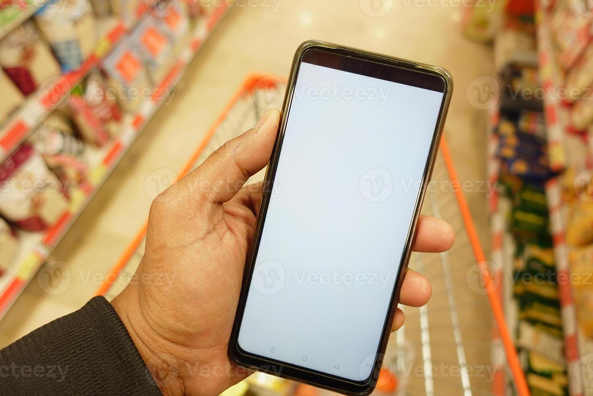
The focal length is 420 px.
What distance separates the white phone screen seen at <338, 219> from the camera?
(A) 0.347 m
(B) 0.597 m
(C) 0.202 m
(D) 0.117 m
(C) 0.202 m

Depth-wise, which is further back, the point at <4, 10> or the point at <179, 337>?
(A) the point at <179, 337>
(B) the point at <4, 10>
(B) the point at <4, 10>

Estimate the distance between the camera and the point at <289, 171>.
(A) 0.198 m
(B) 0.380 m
(A) 0.198 m

